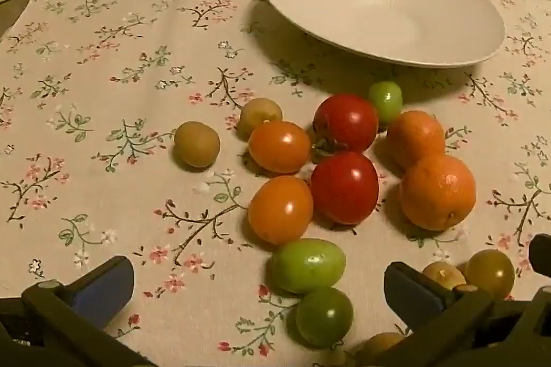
### Quick check: width of the small tan round fruit at (196,141)?
1: 13 millimetres
2: 29 millimetres
2: 29 millimetres

### would the green tomato at (307,264) be more than 20 millimetres across
1: Yes
2: No
1: Yes

### Which is further into the scene, the green tomato at (307,264) or the small tan round fruit at (196,141)?
1: the green tomato
2: the small tan round fruit
2: the small tan round fruit

### Say which is more distant from the camera: the orange at (438,189) or the white plate.
1: the orange
2: the white plate
2: the white plate

